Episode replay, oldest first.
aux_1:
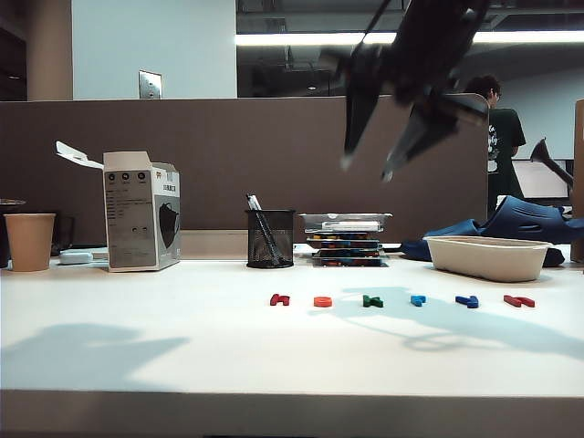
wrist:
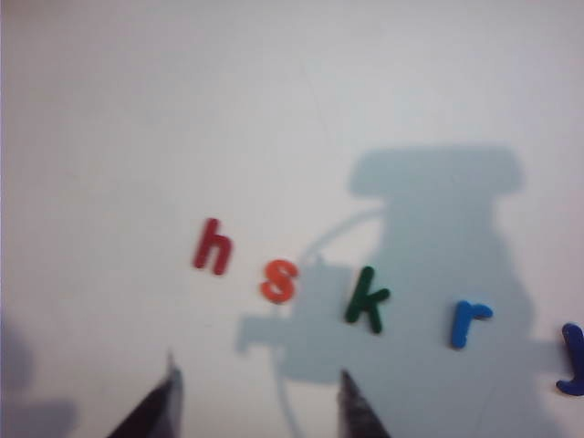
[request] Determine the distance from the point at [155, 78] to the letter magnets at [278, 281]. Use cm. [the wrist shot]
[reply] 16.4 centimeters
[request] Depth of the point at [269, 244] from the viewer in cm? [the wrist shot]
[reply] 24.7 centimeters
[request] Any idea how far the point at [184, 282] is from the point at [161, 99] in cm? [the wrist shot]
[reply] 12.5 centimeters
